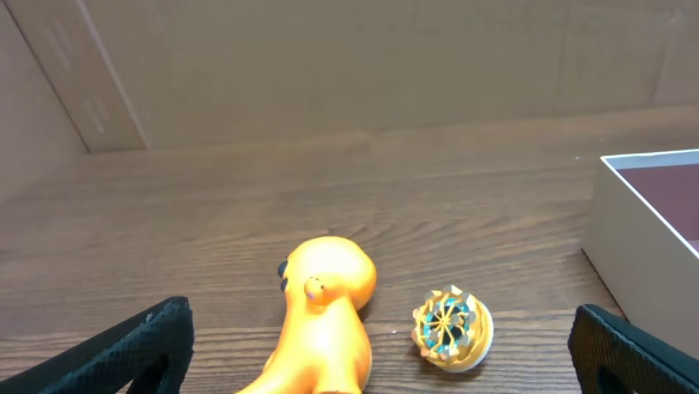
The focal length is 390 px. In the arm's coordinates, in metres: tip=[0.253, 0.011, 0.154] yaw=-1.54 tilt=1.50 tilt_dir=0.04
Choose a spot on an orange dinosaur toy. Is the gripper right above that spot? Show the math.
Orange dinosaur toy: at (324, 309)
Where the gripper would land: below the image
Gap right in the image ≈ -0.043 m
Gap up in the image ≈ 0.094 m
Image right, in the arm's axes = (cos(yaw), sin(yaw)) = (cos(-1.54), sin(-1.54)) = (0.031, -1.000)
Image up, in the arm's axes = (-sin(yaw), cos(yaw)) = (1.000, 0.031)
Move = gap right · image right + gap up · image up = -0.043 · (0.031, -1.000) + 0.094 · (1.000, 0.031) = (0.093, 0.046) m
Goal = tip + move = (0.253, 0.011) + (0.093, 0.046) = (0.346, 0.057) m
Distance to move = √(0.093² + 0.046²) = 0.104 m
Lined up (within 0.02 m)? 0.104 ≥ 0.02, so no
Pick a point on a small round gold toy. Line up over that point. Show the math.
Small round gold toy: at (454, 327)
Where the gripper would land: below the image
Gap right in the image ≈ 0.034 m
Gap up in the image ≈ 0.102 m
Image right, in the arm's axes = (cos(yaw), sin(yaw)) = (cos(-1.54), sin(-1.54)) = (0.031, -1.000)
Image up, in the arm's axes = (-sin(yaw), cos(yaw)) = (1.000, 0.031)
Move = gap right · image right + gap up · image up = 0.034 · (0.031, -1.000) + 0.102 · (1.000, 0.031) = (0.103, -0.031) m
Goal = tip + move = (0.253, 0.011) + (0.103, -0.031) = (0.356, -0.020) m
Distance to move = √(0.103² + (-0.031)²) = 0.108 m
Lined up before the move (within 0.02 m)? 0.108 ≥ 0.02, so no
